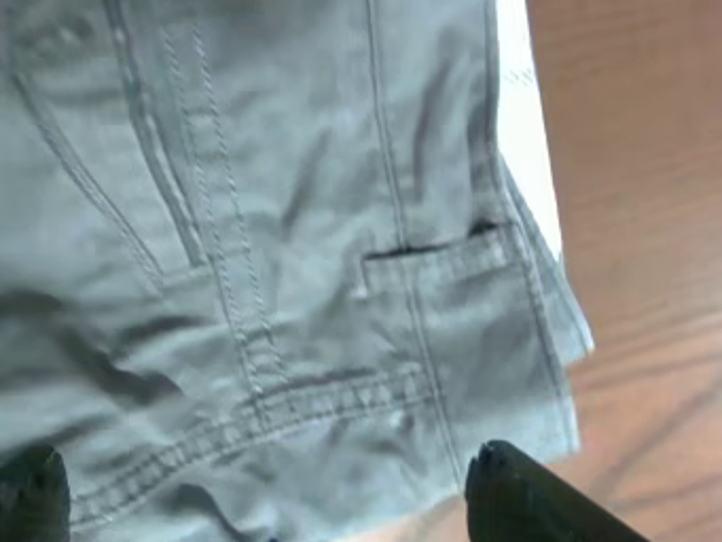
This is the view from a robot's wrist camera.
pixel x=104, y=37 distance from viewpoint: 0.190 m
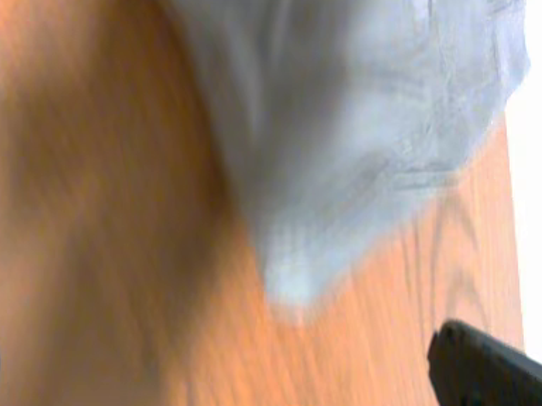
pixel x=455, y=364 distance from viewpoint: 0.090 m
